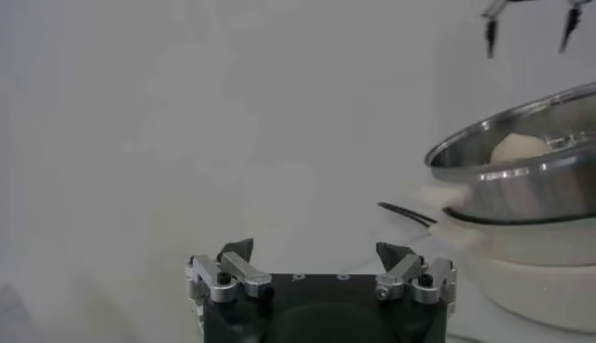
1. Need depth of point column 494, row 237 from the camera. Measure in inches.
14.1 inches or so.
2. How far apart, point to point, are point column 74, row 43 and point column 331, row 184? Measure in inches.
My estimate is 23.1 inches.
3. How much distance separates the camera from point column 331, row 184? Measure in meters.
The depth is 0.661 meters.
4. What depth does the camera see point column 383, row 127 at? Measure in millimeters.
Estimated at 642 millimeters.
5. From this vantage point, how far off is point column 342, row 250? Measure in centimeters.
About 68.7 centimeters from the camera.
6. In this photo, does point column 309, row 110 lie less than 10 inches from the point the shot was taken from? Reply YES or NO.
NO
